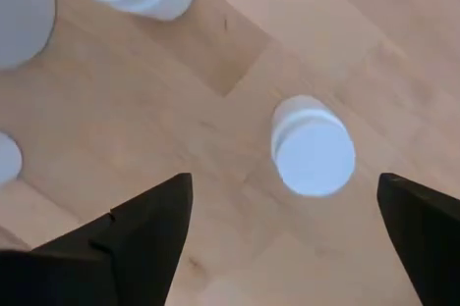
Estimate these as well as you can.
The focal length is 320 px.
Exercise: find the lateral displacement from the fingertips to the white pill bottle at 311,154. I need it in cm.
Right 1.6 cm.

Find the distance between the white pill bottle at 311,154 and the camera. I need it in cm.
14.2 cm.

